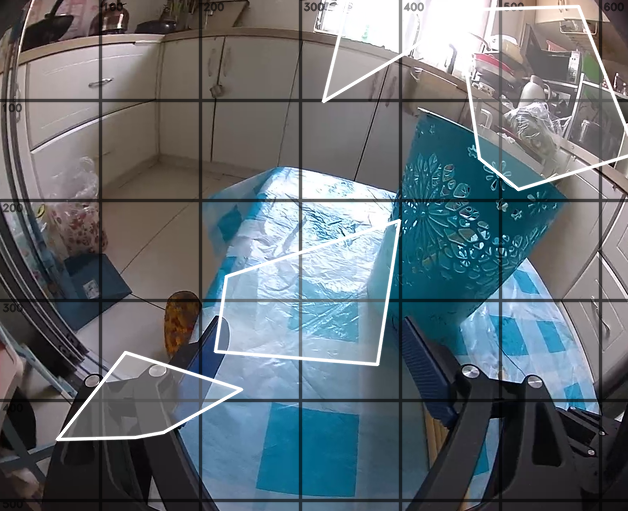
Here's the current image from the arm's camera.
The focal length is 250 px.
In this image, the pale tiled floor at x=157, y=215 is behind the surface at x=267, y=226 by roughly 63.8 centimeters.
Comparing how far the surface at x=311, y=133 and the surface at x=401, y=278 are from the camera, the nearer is the surface at x=401, y=278.
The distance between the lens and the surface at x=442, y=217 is 13.6 centimeters.
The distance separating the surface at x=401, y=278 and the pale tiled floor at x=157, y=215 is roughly 102.9 centimeters.
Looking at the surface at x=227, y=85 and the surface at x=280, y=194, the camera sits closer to the surface at x=280, y=194.
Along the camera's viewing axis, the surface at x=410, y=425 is 13.7 centimeters out.
